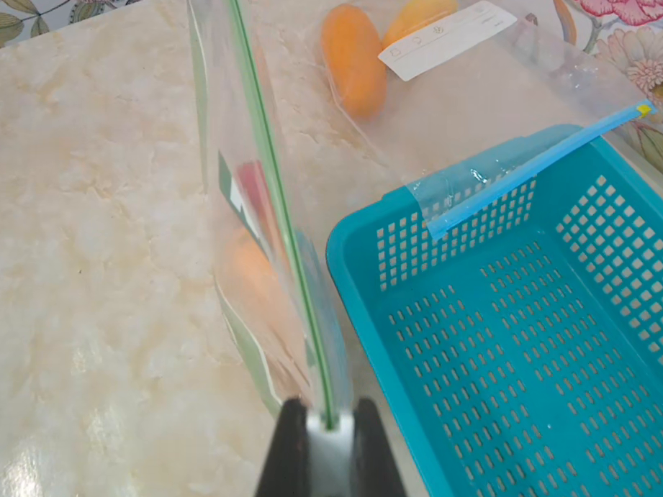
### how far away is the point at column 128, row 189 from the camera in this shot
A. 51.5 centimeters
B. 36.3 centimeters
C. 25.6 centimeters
A.

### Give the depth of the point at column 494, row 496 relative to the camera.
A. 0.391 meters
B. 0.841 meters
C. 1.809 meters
A.

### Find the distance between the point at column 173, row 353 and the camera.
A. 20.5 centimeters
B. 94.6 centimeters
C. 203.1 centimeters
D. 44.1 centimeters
D.

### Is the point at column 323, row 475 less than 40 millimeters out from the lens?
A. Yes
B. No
B.

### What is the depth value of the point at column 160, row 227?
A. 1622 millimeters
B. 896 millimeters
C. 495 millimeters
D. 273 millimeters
C.

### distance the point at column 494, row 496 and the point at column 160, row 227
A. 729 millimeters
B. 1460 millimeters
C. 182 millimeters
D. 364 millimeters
D.

